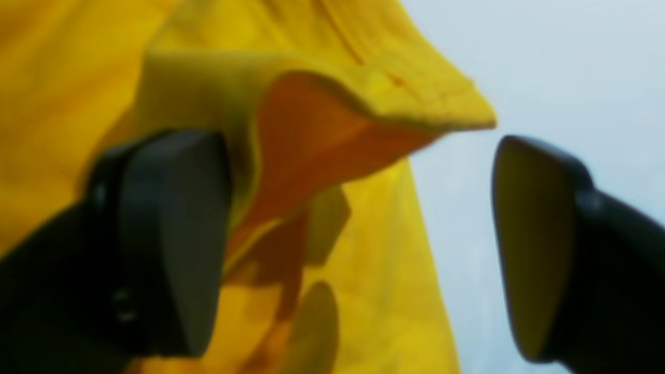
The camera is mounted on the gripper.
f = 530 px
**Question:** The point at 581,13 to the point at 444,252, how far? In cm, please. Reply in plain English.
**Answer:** The direct distance between the point at 581,13 and the point at 444,252 works out to 20.3 cm.

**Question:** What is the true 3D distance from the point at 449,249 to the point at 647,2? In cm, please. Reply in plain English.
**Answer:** distance from the point at 449,249 to the point at 647,2 is roughly 26.4 cm

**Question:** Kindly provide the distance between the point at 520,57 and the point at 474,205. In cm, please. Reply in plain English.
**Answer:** Measured in 3D, the distance from the point at 520,57 to the point at 474,205 is 10.3 cm.

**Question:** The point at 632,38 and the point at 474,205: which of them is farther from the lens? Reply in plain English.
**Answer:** Comparing how far the point at 632,38 and the point at 474,205 are from the camera, the farther is the point at 632,38.

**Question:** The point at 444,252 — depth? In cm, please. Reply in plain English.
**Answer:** In this image, the depth of the point at 444,252 is roughly 26.0 cm.

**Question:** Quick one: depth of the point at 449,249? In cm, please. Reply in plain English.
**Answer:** The point at 449,249 is at a depth of 26.1 cm.

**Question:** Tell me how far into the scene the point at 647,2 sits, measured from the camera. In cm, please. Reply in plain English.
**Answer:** The distance from the camera to the point at 647,2 is 37.9 cm.

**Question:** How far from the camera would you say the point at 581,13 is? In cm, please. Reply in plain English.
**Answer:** Along the camera's viewing axis, the point at 581,13 is 34.8 cm out.

